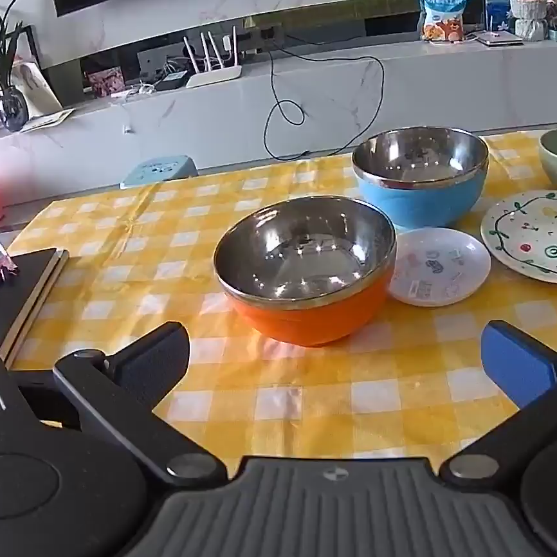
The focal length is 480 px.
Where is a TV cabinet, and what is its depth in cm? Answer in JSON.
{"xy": [332, 105], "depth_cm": 156.7}
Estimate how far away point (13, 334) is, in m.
0.350
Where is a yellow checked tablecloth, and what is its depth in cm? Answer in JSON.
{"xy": [307, 399], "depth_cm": 29.1}
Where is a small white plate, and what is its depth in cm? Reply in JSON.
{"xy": [438, 267], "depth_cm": 38.6}
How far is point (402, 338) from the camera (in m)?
0.328
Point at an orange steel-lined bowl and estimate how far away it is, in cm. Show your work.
Position in the image: (303, 268)
Edge pixels: (234, 305), (394, 230)
Size in pixels = sqrt((394 - 234)^2 + (305 - 230)^2) = 177 px
True size ≈ 11.9 cm
Distance from the camera = focal length * true size / size in pixels = 480 * 11.9 / 177 = 32.3 cm
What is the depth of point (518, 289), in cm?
35.2
